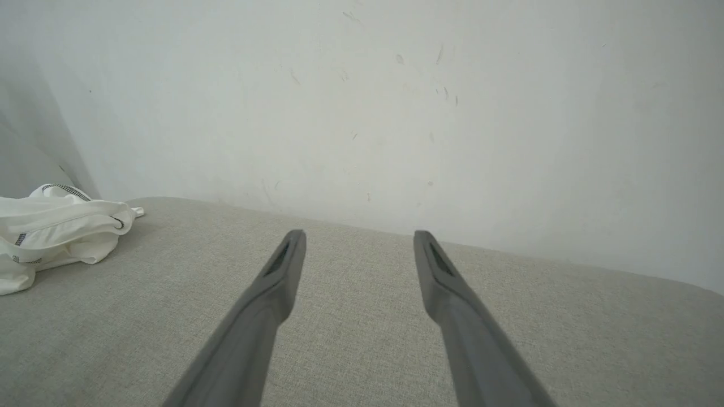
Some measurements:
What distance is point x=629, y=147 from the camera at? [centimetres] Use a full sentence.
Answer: The distance from the camera to point x=629, y=147 is 40.2 centimeters.
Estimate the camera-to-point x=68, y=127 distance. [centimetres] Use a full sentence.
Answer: The z-distance from the camera to point x=68, y=127 is 83.8 centimeters.
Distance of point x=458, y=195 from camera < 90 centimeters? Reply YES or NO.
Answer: YES
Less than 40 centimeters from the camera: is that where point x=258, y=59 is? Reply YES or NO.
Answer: NO
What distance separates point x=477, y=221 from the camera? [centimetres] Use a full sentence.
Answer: Point x=477, y=221 has a depth from the camera of 53.4 centimeters.
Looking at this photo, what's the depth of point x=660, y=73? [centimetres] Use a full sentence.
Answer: The z-distance from the camera to point x=660, y=73 is 35.2 centimeters.
